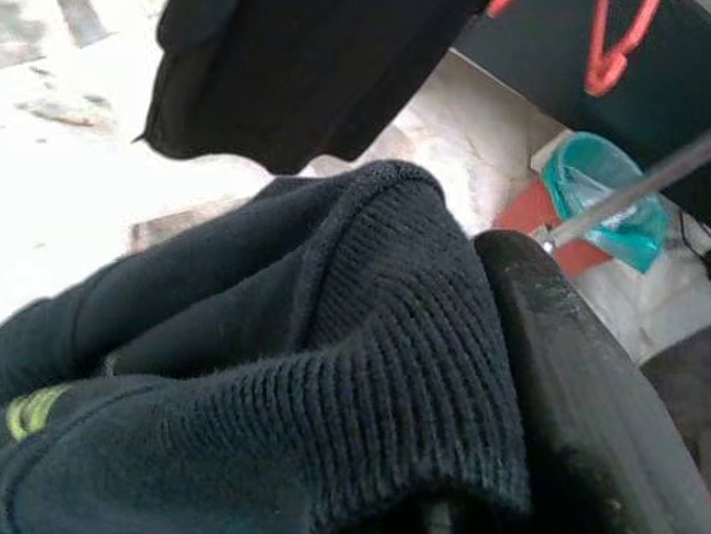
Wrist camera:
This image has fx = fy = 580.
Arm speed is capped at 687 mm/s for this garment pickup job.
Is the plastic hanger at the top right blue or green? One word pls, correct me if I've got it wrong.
Red
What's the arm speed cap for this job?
The arm speed is capped at 687 mm/s.
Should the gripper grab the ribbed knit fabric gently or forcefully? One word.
Gently
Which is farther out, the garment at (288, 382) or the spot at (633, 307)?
the spot at (633, 307)
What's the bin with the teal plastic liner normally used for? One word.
Trash
